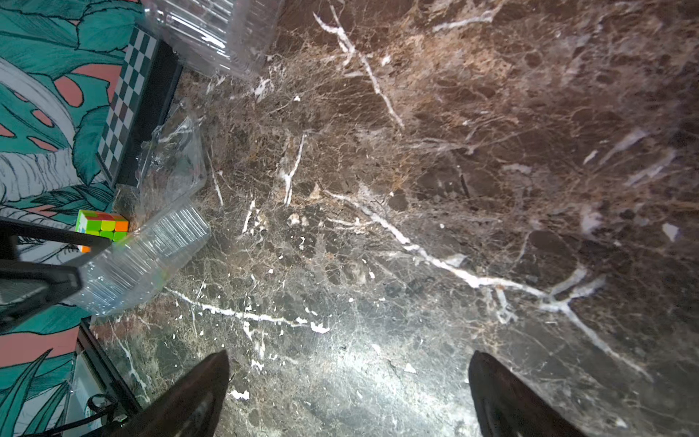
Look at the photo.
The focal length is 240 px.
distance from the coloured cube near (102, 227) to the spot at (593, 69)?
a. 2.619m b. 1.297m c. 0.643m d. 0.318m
c.
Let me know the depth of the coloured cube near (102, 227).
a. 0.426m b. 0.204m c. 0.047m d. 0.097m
a.
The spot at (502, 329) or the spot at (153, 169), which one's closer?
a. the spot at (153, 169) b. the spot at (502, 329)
b.
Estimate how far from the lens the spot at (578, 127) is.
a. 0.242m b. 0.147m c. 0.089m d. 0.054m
b.
